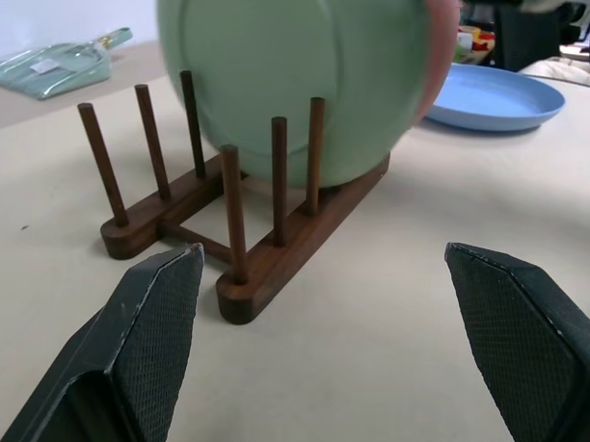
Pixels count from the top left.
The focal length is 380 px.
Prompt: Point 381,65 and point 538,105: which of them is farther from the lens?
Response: Point 538,105 is farther.

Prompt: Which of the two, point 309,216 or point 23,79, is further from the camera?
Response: The farther one is point 23,79.

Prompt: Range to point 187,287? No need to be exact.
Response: About 9 cm.

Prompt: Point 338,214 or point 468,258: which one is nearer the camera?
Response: The nearer one is point 468,258.

